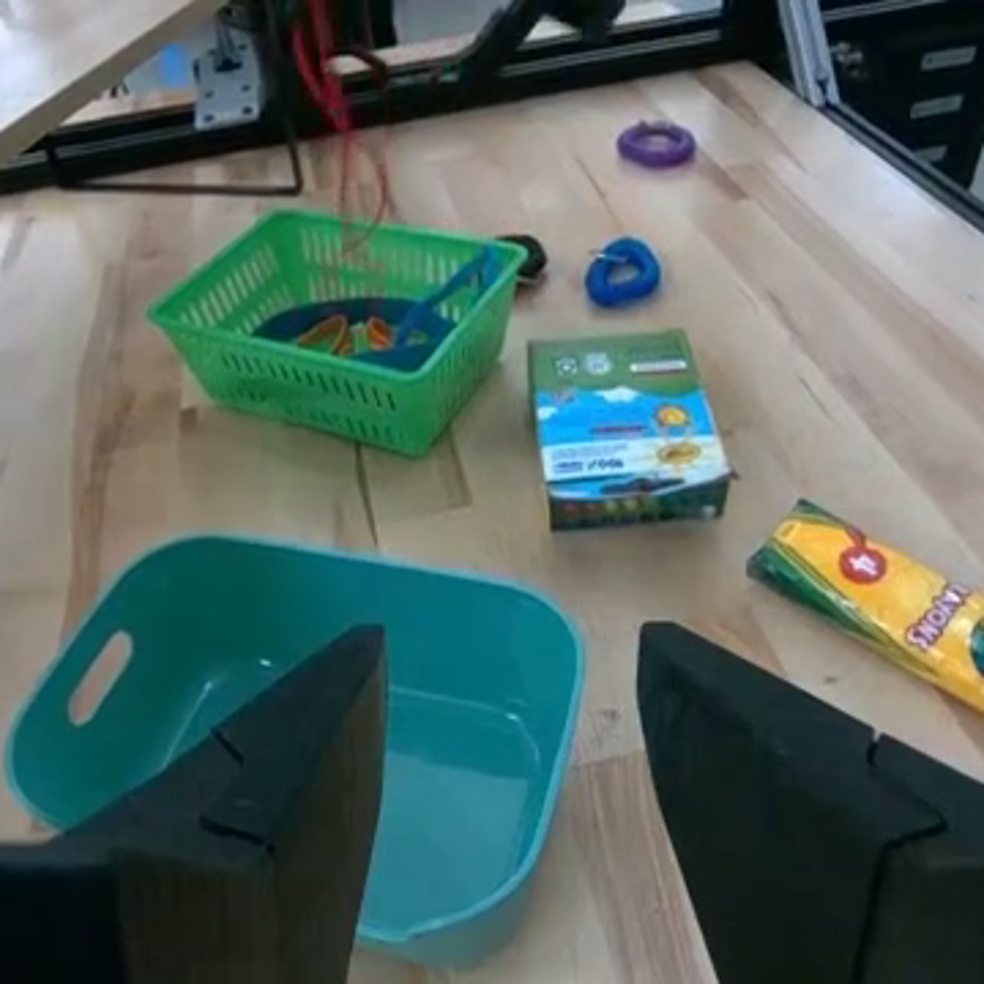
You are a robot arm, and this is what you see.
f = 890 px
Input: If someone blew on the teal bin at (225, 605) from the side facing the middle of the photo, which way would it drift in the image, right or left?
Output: left
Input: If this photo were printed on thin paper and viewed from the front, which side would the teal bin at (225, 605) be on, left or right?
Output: left
